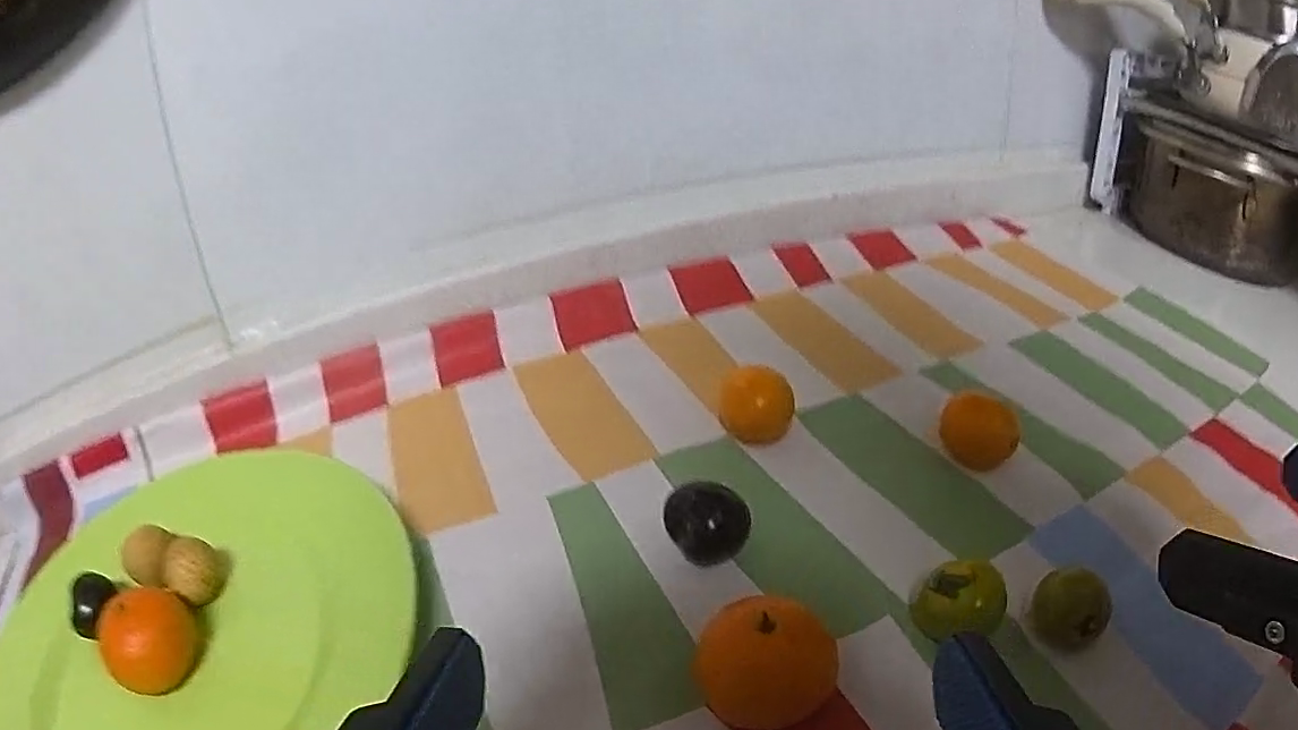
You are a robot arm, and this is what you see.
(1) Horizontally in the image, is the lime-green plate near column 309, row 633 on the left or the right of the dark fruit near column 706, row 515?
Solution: left
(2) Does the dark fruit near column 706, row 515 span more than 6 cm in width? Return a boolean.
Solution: false
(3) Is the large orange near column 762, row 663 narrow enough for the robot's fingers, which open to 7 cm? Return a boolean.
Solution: true
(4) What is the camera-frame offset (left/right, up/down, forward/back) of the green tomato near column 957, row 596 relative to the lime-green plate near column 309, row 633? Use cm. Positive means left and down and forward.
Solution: -21.6, -1.9, -1.1
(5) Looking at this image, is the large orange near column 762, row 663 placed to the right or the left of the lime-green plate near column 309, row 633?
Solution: right
